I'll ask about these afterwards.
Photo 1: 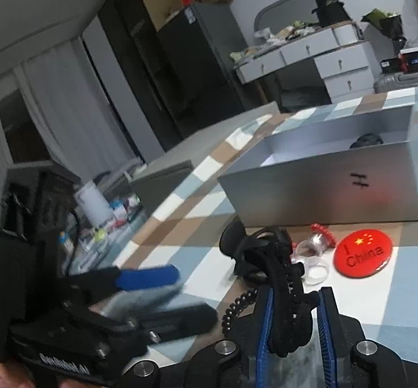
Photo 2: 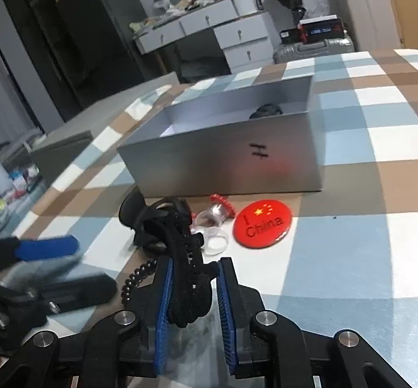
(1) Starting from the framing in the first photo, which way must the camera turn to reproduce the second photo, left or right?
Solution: right
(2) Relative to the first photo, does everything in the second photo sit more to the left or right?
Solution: left
